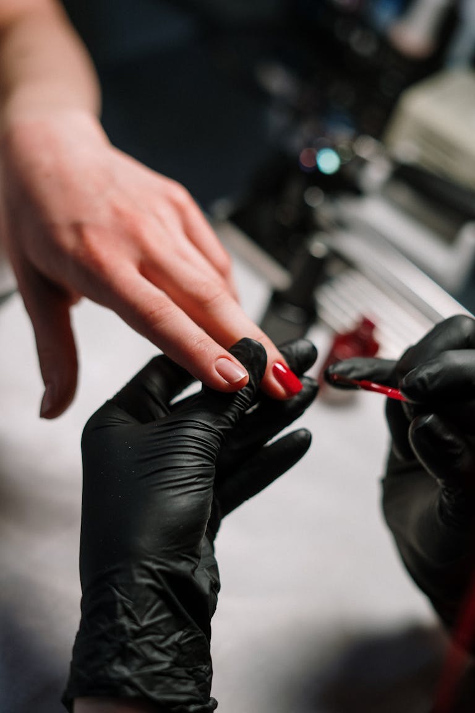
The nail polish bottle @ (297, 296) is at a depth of 44.1cm.
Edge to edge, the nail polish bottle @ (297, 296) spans 2.4cm.
